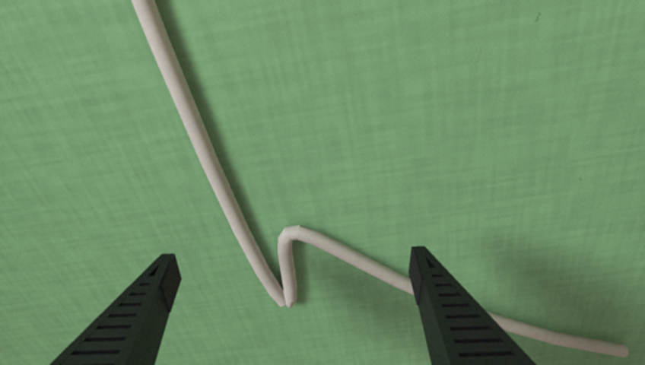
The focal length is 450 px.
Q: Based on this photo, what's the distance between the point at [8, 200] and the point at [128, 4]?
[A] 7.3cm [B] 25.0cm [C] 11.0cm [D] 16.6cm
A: C
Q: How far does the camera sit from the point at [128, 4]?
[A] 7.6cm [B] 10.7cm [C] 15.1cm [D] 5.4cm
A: C
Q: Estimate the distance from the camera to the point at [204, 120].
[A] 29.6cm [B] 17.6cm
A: B
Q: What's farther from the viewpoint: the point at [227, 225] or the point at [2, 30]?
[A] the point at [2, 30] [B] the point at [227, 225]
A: B
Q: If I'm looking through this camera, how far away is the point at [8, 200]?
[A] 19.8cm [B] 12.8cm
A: A
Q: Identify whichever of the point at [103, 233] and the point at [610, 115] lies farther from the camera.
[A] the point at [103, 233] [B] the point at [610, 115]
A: A
